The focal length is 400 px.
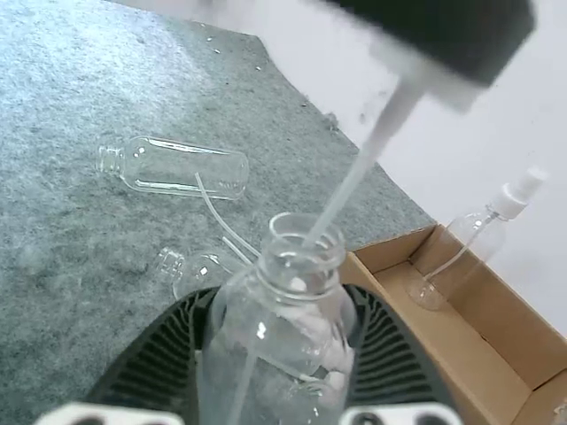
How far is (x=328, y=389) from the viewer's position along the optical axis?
11.5 centimetres

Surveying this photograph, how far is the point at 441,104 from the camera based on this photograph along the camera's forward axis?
1.598ft

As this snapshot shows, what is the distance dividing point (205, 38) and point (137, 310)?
517 millimetres

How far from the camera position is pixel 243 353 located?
113 mm

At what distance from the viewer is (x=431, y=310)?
357 mm

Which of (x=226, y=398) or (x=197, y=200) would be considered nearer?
(x=226, y=398)

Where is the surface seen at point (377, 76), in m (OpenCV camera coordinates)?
(0.116, -0.185, 0.544)

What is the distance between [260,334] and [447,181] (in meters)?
0.43

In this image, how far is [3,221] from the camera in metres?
0.24

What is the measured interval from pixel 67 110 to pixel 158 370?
12.79 inches

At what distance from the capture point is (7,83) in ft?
1.09

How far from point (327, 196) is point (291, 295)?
0.32 m

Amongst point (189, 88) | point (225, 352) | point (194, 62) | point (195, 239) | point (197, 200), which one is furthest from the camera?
point (194, 62)

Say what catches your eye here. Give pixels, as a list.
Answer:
- clear open bottle (282, 312)

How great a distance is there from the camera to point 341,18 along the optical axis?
57.8cm

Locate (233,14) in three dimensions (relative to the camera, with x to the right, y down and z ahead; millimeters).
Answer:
(-110, -367, 743)

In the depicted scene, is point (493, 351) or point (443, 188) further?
point (443, 188)

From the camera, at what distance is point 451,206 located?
0.49m
